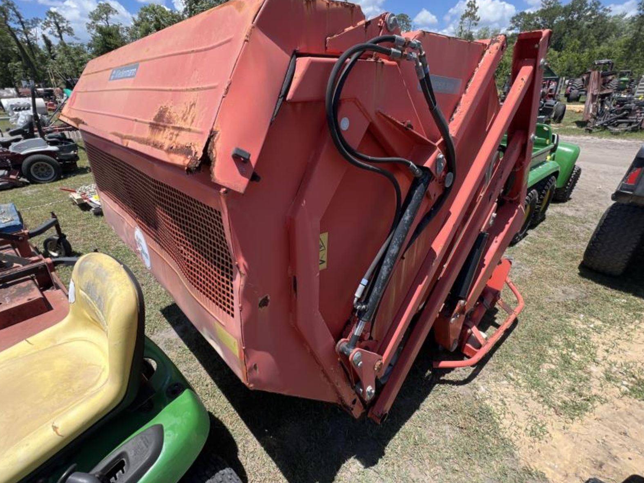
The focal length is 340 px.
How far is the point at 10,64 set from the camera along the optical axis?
41.1 metres

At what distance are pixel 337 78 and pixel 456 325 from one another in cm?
212

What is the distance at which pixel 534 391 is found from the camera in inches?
111

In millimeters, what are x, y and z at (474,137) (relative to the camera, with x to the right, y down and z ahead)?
(971, -667, 2253)

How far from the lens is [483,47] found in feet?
7.17

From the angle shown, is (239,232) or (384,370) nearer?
(239,232)

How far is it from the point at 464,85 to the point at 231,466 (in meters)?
2.82

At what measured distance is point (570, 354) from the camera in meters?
3.20

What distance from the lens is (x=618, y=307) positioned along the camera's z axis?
12.5ft

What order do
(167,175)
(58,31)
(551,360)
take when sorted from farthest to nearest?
(58,31) → (551,360) → (167,175)

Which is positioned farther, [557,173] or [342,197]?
[557,173]

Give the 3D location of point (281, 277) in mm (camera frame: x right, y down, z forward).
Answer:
(-179, 155, 1482)

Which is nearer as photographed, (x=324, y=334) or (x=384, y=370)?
(x=324, y=334)

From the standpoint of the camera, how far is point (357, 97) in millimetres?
1403

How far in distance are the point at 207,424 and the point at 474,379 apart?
2187 millimetres

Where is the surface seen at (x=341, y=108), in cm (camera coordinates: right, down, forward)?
(7, -53, 137)

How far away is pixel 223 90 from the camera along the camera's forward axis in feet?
3.87

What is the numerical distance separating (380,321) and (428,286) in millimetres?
414

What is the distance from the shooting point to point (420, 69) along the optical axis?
4.92 feet

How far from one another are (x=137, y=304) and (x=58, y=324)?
1066 millimetres

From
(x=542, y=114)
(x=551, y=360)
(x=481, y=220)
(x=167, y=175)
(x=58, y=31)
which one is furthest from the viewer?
(x=58, y=31)

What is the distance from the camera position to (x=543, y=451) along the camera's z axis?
94.1 inches

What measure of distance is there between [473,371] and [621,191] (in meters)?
2.52
